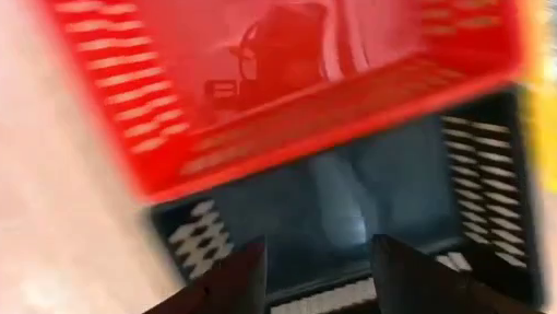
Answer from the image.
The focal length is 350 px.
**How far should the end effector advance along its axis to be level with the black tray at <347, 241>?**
Roughly 88 millimetres

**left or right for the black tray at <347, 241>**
Right

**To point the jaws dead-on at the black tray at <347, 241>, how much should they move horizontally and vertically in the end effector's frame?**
Right 27 millimetres, down 47 millimetres

